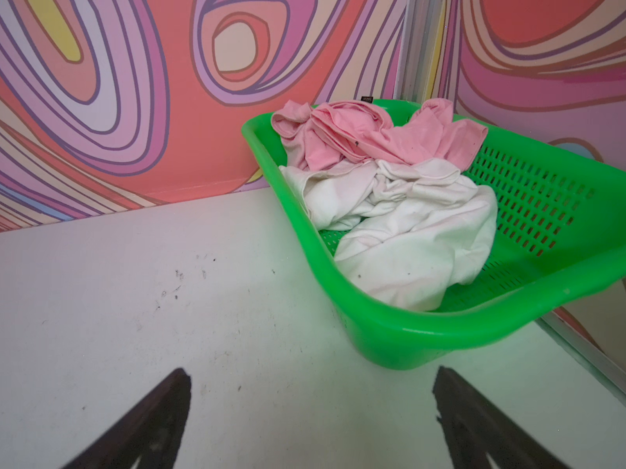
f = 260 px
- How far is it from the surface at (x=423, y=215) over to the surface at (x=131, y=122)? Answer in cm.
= 39.4
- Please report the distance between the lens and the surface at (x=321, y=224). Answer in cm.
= 26.9
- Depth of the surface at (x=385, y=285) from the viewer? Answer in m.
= 0.205
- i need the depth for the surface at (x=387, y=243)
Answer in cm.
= 22.1
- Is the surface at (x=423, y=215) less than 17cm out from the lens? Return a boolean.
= False
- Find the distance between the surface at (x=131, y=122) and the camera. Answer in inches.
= 14.2
